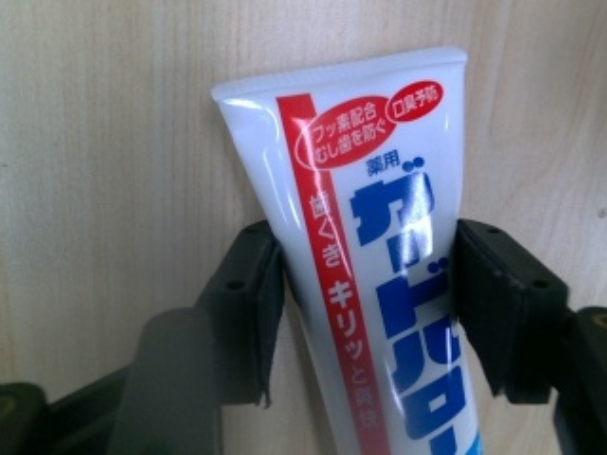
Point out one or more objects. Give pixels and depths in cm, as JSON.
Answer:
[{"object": "white toothpaste tube", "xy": [376, 179], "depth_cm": 8.2}]

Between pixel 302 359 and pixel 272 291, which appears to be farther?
pixel 302 359

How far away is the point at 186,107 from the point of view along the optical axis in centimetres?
10.1

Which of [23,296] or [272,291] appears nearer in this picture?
[272,291]

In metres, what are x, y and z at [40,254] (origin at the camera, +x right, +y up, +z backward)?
(-0.064, -0.007, -0.104)

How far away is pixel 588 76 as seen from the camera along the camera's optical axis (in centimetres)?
11.8

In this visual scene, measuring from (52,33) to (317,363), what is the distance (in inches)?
3.68

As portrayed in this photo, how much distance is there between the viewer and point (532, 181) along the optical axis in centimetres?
12.3

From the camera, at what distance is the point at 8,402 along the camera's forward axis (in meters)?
0.056

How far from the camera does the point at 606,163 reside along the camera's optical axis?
0.127 metres

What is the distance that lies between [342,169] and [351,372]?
44mm

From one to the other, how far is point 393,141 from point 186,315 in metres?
0.050

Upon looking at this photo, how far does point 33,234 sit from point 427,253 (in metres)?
0.093

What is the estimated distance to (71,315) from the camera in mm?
109

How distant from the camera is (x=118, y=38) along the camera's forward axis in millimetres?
95

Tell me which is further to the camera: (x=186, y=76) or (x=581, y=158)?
(x=581, y=158)

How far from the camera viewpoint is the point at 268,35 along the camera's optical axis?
0.329 feet

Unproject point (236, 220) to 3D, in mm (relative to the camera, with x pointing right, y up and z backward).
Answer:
(-18, 2, -110)
